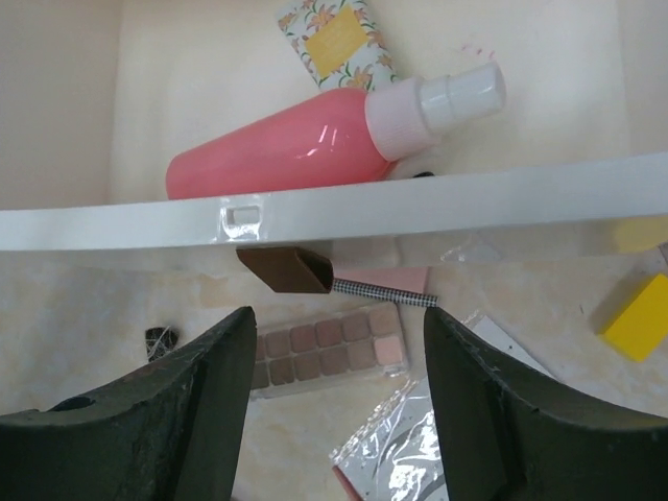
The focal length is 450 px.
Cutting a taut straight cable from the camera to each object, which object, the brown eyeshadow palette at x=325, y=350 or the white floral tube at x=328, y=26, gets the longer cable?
the brown eyeshadow palette
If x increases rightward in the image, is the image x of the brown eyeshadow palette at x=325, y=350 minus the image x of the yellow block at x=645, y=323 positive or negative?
negative
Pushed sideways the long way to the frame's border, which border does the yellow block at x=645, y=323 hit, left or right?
left
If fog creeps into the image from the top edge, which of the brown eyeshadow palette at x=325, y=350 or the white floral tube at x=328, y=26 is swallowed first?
the white floral tube
